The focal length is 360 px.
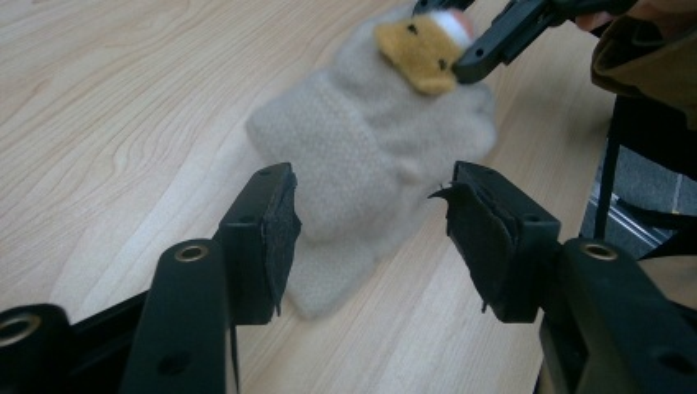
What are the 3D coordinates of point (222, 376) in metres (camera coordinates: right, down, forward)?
(-0.017, 0.024, 0.047)

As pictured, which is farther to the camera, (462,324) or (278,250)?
(462,324)

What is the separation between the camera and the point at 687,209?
3.755 ft

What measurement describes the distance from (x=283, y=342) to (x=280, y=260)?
0.115 m

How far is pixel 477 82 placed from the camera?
0.154 m

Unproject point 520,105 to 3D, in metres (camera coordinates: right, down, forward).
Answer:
(0.155, -0.081, 0.317)

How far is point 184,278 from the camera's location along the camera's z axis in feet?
0.217

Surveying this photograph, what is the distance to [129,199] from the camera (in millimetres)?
200

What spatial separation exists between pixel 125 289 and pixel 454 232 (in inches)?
6.50

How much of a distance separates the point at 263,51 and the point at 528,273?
0.258m

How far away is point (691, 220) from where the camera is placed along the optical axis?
1009mm

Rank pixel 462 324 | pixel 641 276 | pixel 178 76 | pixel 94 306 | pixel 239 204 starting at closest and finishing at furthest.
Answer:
pixel 641 276
pixel 239 204
pixel 94 306
pixel 462 324
pixel 178 76

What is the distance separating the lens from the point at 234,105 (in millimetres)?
246

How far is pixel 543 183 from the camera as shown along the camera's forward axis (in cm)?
28.1

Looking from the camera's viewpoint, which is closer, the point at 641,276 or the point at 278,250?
the point at 641,276

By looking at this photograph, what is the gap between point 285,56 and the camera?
0.913 feet

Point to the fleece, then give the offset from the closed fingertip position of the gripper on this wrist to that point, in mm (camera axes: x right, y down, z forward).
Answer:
(370, 140), offset (0, -31, 44)

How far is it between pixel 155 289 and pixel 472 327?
0.643ft
